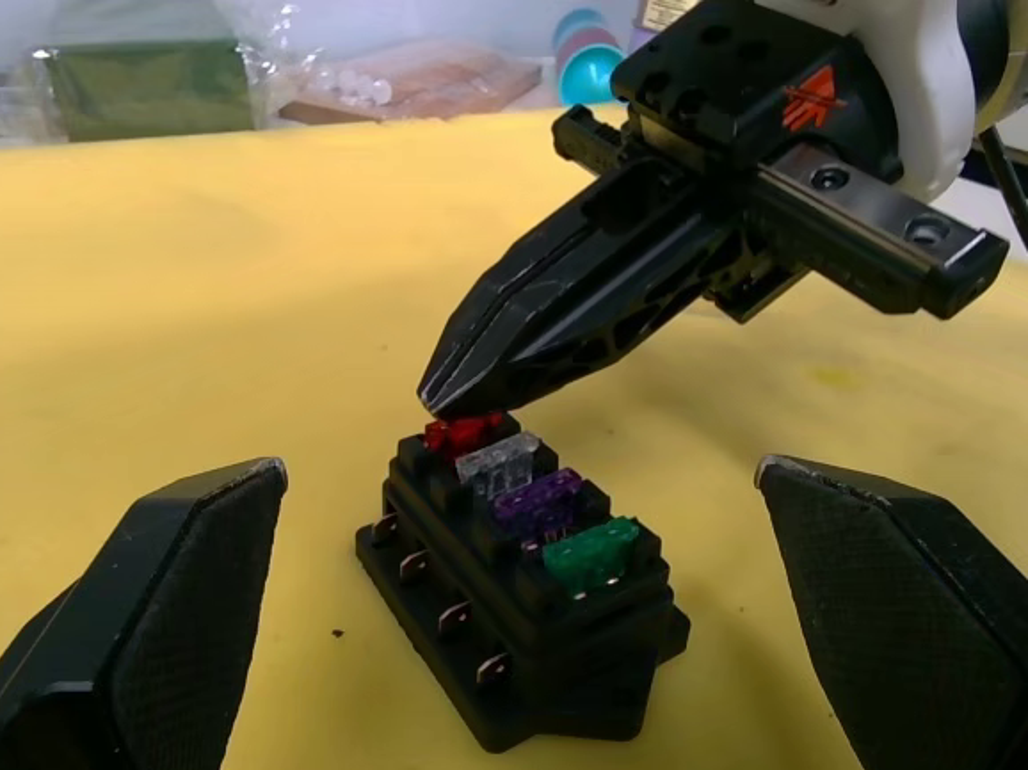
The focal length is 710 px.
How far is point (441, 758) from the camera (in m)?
0.131
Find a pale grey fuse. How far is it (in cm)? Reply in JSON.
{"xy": [498, 463], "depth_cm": 14.9}
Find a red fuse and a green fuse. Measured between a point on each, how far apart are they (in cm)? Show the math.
Red fuse: at (463, 433), depth ≈ 15.7 cm
Green fuse: at (593, 553), depth ≈ 13.3 cm
Offset across the image ≈ 3.3 cm
Depth offset = 15.7 - 13.3 = 2.4 cm
Total distance = √(offset across the image² + depth offset²) = √(3.3² + 2.4²) = 4.1 cm
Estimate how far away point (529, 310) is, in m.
0.148
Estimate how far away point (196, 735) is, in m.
0.070
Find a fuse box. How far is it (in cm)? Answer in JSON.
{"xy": [516, 596], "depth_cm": 13.2}
